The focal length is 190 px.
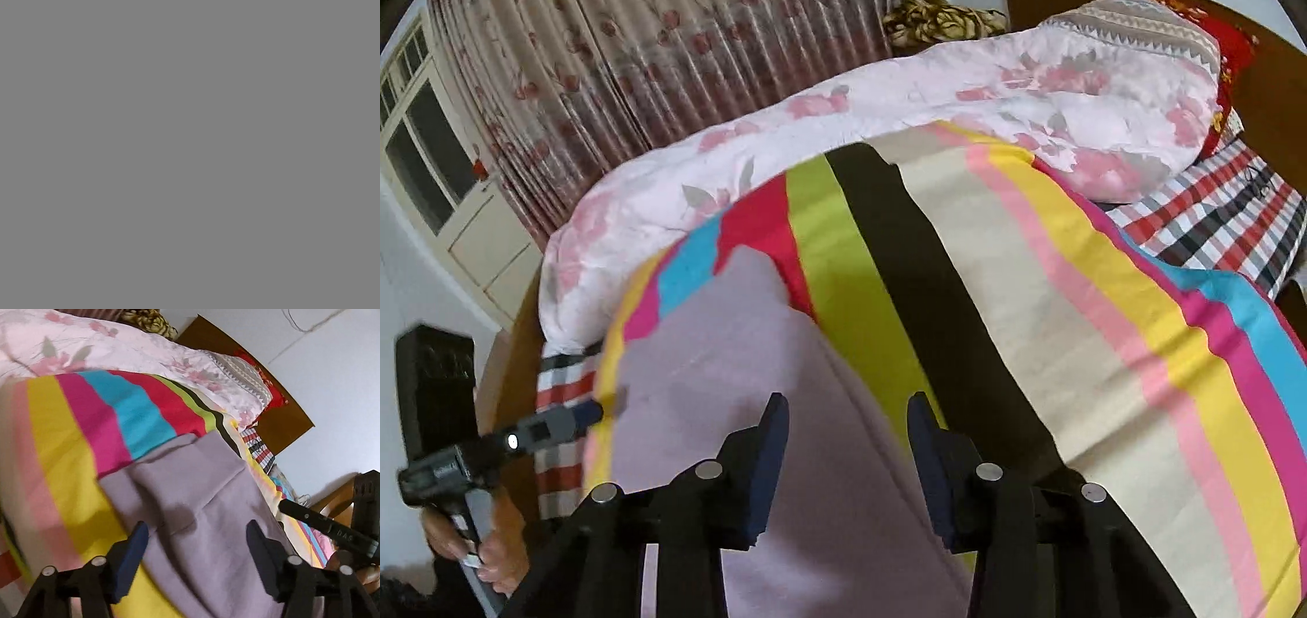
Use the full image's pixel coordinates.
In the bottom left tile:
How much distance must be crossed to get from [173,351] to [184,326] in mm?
823

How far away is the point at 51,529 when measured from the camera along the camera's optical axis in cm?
9.8

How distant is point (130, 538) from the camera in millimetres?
91

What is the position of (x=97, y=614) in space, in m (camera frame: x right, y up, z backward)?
(-0.032, -0.049, -0.042)

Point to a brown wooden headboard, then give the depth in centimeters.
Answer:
[291,423], 135.9 centimeters

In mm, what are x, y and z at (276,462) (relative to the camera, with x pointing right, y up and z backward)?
(763, 21, -1525)

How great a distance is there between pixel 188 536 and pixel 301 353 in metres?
1.71

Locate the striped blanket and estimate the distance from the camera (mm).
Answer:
[57,448], 130 mm

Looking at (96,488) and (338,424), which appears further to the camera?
(338,424)

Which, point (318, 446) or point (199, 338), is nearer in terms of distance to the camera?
point (318, 446)

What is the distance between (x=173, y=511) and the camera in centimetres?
15.0

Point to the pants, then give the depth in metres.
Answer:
(199, 496), 0.175 metres

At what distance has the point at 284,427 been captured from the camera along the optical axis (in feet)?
4.58

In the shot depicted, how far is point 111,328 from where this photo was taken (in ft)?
1.93

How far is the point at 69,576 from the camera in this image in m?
0.06

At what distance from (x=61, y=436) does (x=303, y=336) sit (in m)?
1.80

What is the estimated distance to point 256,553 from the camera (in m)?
0.09

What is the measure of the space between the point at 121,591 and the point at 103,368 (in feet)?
1.46

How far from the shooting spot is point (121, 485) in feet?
0.48

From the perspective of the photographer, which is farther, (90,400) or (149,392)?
(149,392)
